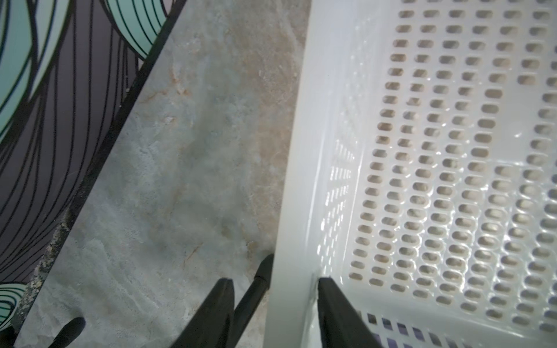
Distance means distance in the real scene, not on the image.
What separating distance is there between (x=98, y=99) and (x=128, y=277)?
18.0 centimetres

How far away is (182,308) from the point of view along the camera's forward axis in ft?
0.663

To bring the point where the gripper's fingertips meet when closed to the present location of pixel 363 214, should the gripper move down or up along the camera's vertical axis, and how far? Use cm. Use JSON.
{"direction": "up", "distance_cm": 2.2}

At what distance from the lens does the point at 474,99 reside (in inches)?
4.97

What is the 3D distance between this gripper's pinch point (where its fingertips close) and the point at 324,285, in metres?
0.025

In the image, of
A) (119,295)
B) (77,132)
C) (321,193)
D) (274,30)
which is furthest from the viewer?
(119,295)

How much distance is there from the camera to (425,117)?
134 millimetres

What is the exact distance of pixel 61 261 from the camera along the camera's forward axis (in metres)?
0.238

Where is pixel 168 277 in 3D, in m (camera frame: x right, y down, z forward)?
(-0.112, 0.100, 0.204)

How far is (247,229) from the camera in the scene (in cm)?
18.2

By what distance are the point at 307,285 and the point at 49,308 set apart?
0.366m

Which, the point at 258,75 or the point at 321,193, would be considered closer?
the point at 321,193

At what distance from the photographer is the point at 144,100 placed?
0.659 feet

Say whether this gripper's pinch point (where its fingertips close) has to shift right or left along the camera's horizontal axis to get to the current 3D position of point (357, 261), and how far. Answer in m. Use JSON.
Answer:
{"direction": "right", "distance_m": 0.064}

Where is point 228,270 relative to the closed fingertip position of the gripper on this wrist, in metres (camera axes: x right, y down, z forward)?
(-0.046, 0.036, 0.093)

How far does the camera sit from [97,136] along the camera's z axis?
21.2 centimetres

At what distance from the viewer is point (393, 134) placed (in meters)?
0.138

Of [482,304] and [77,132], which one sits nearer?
[482,304]

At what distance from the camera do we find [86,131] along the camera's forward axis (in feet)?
0.671

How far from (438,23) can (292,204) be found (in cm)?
15.5

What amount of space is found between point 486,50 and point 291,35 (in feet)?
0.430

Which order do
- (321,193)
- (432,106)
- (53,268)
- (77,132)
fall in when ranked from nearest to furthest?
(321,193)
(432,106)
(77,132)
(53,268)

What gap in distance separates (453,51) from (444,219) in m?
0.106

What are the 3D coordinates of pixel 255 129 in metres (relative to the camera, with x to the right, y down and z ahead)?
(-0.018, -0.038, 0.175)

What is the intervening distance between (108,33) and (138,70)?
33mm

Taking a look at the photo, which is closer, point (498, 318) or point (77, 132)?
point (498, 318)

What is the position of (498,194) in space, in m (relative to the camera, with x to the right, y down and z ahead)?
(0.149, 0.012, 0.130)
